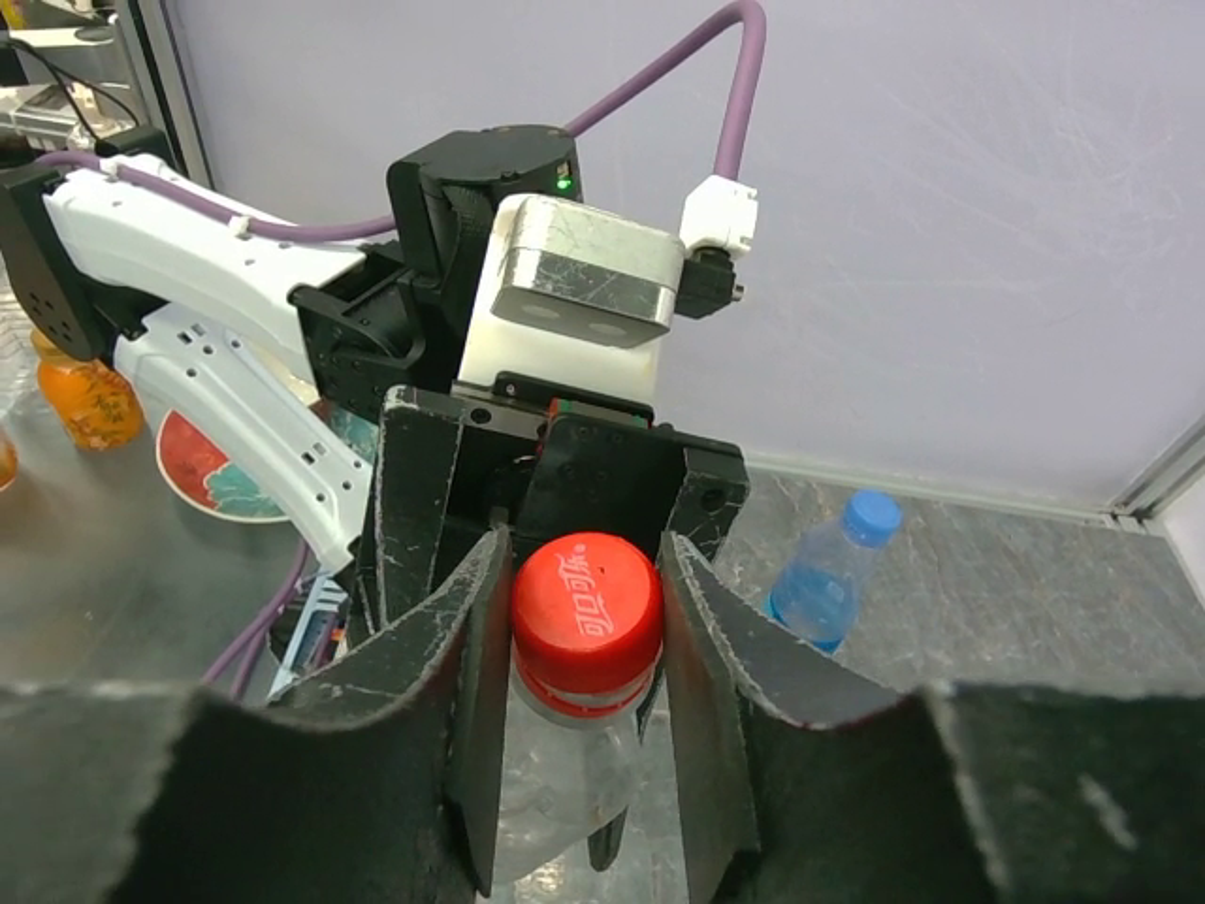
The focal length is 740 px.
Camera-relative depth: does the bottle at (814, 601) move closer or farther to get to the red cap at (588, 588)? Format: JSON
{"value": "closer"}

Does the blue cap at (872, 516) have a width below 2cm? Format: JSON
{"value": false}

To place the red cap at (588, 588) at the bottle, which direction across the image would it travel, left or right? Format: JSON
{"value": "right"}

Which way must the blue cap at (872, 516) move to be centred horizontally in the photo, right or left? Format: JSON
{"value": "left"}

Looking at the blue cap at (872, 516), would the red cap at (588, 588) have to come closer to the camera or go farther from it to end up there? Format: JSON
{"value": "farther"}

